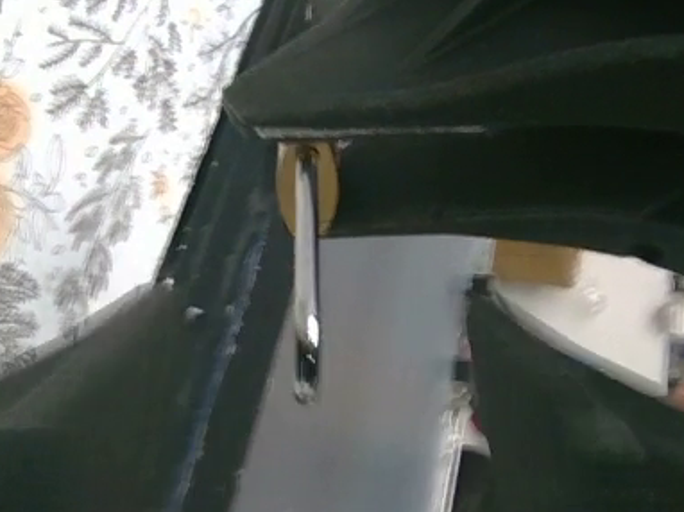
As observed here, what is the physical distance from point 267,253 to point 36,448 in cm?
37.3

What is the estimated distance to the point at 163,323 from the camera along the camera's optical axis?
0.464 ft

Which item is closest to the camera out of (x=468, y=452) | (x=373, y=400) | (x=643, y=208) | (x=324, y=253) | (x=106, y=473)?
(x=106, y=473)

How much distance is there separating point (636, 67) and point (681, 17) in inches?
0.78

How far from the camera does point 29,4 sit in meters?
0.281

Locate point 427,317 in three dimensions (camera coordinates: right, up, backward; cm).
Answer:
(8.8, -6.3, -73.6)

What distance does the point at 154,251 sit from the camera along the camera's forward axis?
0.357 metres

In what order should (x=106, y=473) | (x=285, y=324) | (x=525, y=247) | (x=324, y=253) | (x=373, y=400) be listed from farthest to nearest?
(x=525, y=247)
(x=373, y=400)
(x=324, y=253)
(x=285, y=324)
(x=106, y=473)

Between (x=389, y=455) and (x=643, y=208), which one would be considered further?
(x=389, y=455)

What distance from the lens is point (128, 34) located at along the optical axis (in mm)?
332

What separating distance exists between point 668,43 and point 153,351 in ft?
0.332

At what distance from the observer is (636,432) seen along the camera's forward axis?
76 mm

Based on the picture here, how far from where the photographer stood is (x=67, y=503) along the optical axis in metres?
0.089

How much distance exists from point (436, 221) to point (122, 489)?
0.079 meters

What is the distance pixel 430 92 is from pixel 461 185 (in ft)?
0.104

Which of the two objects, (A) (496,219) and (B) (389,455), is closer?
(A) (496,219)

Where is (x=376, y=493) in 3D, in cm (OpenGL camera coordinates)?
(3.1, -21.0, -63.5)

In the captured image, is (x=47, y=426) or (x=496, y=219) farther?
(x=496, y=219)

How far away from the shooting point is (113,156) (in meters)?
0.328

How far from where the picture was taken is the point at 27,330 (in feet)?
0.952

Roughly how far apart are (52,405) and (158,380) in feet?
0.172

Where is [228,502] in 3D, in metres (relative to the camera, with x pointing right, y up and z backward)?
(-0.068, -0.147, -0.425)

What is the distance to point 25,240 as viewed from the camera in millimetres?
286
